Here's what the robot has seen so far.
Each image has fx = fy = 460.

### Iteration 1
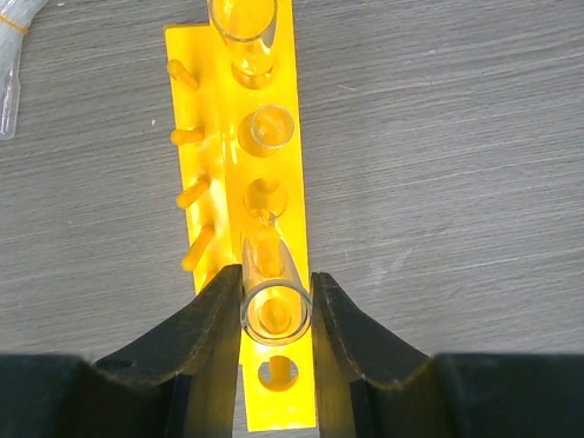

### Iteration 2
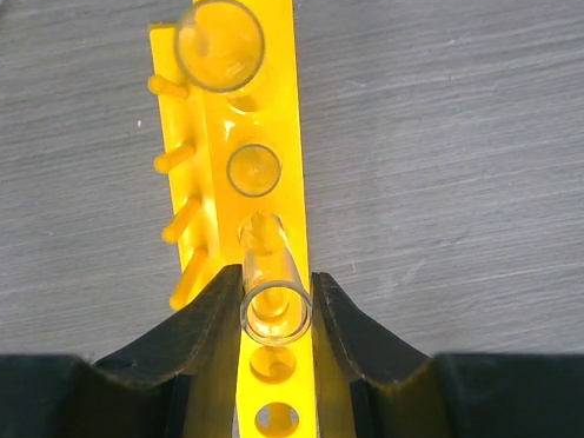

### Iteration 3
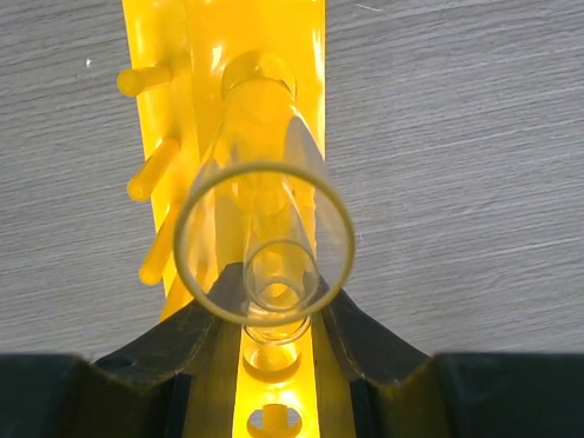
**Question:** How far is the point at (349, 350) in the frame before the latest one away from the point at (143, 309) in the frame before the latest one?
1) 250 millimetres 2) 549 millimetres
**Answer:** 1

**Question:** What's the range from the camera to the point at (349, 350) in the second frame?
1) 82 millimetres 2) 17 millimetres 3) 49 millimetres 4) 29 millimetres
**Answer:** 1

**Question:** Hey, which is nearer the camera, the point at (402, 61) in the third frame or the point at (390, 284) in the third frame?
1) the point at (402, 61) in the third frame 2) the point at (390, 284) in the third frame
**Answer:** 1

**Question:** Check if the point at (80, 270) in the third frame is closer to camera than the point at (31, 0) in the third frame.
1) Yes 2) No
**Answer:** 2

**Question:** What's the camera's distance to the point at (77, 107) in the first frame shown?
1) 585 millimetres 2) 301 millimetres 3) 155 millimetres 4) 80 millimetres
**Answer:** 2

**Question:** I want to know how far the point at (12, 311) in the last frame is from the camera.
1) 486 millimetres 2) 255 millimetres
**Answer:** 2

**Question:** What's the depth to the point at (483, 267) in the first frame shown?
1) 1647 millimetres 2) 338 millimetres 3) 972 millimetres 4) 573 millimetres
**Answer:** 2

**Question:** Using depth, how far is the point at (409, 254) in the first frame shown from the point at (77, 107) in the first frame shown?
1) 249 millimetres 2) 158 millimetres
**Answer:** 1

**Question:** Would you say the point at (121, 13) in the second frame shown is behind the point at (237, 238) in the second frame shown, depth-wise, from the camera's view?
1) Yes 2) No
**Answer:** 1

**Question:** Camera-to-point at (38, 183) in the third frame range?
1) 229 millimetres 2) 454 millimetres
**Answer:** 1

